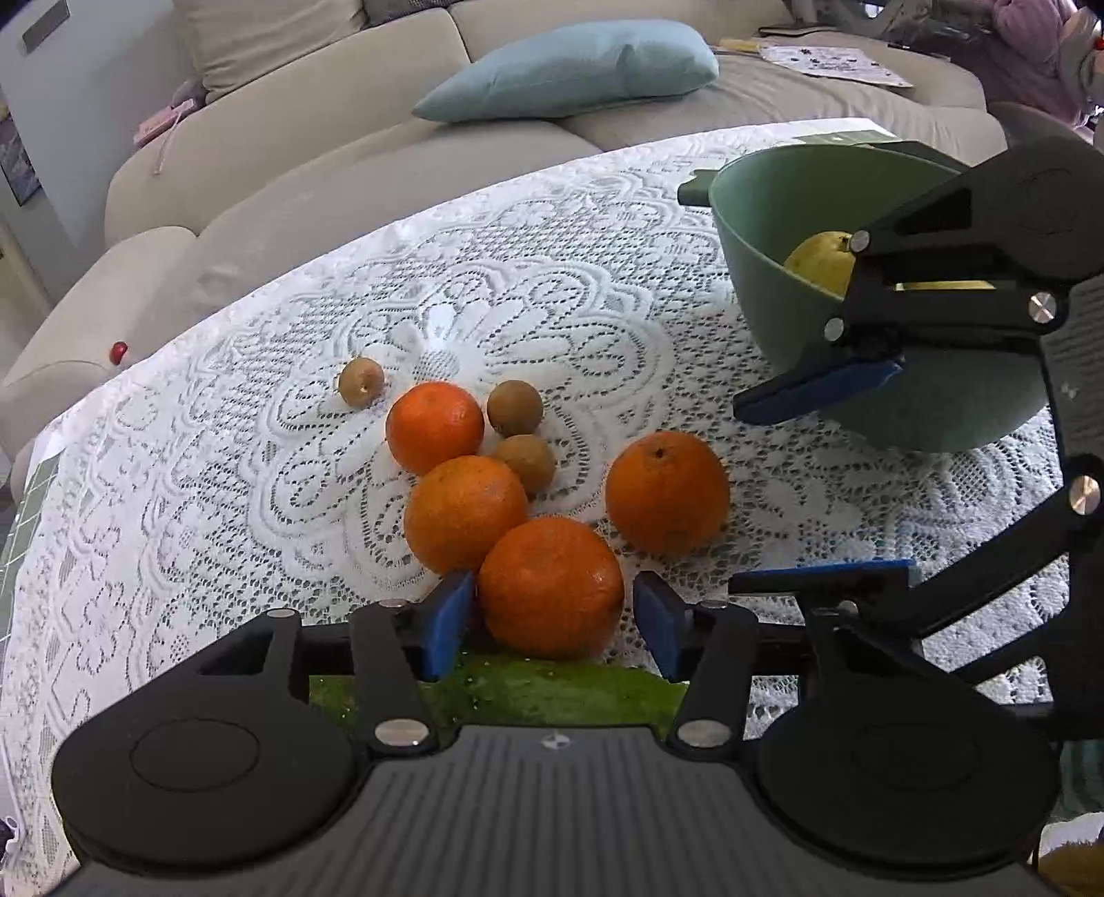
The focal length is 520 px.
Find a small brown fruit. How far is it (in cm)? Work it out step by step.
Pixel: (515, 409)
Edges: (487, 412), (542, 403)
Size in the image = sqrt((542 - 487)**2 + (412 - 403)**2) = 56 px
True size ~ 2.5 cm
Depth = focal length * true size / size in the image = 520 * 2.5 / 56 = 23.2 cm
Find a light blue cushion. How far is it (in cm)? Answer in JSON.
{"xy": [573, 70], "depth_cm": 57.0}
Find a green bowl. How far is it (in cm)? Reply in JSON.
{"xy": [956, 400], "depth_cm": 13.2}
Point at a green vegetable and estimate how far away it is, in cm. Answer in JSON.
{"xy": [488, 689], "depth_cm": 13.0}
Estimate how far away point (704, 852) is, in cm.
3.8
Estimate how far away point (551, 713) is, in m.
0.124
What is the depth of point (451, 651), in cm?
11.8
